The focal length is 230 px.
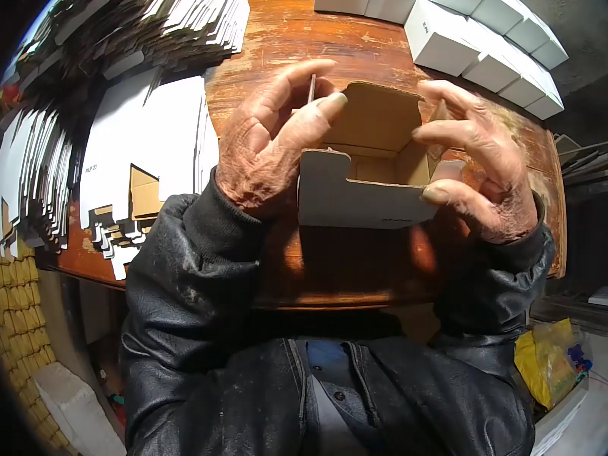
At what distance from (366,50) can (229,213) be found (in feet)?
1.11

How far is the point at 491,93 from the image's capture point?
0.939 feet

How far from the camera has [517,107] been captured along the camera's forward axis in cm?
28.6

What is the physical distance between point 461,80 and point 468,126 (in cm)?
31.7

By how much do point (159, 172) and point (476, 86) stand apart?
1.712 feet

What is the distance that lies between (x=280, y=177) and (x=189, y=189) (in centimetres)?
13.5

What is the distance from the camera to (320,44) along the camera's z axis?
0.926ft

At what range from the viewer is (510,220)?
0.12 meters

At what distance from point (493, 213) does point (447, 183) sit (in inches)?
1.89

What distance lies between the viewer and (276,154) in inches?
4.93

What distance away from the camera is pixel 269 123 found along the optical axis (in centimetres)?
13.6

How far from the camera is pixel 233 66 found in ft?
0.92

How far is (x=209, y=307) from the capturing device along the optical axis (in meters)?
0.17

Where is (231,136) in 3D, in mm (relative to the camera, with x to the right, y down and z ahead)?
(-45, -56, 131)

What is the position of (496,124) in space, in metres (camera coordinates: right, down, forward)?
(0.139, -0.077, 0.115)

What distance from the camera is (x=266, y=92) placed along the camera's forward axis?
0.13 meters

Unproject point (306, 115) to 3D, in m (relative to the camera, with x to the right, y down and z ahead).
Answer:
(0.000, -0.063, 0.120)
